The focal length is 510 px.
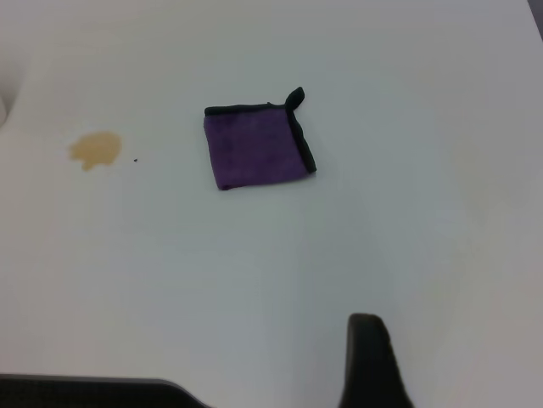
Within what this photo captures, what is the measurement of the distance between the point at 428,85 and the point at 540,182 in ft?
0.578

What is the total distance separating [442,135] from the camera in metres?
0.607

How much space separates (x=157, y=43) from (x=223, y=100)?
135 mm

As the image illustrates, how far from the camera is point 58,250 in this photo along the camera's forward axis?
52.6 centimetres

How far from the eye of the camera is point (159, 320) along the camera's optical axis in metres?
0.488

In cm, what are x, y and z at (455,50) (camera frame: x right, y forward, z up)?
(24.7, 68.2, 20.7)

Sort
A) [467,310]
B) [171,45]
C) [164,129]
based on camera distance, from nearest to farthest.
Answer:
1. [467,310]
2. [164,129]
3. [171,45]

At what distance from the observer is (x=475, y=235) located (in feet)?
1.762

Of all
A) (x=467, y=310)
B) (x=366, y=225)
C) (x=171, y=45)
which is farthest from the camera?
(x=171, y=45)

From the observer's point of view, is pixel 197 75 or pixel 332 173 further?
pixel 197 75

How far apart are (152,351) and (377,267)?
0.231m

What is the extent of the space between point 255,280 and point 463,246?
0.705ft

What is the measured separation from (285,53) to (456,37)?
9.06 inches

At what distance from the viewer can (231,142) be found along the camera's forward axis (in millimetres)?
594

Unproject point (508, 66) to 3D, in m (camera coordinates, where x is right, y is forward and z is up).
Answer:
(0.309, 0.666, 0.181)

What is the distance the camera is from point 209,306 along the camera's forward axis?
19.49 inches

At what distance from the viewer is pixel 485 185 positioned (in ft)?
1.870

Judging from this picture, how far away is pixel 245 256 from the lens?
1.716 feet

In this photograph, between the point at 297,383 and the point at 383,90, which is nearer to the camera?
the point at 297,383

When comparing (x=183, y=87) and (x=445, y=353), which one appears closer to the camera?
(x=445, y=353)

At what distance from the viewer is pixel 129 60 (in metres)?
0.670

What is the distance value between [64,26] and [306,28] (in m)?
0.326

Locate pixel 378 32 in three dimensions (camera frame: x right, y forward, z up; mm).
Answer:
(151, 700, 237)
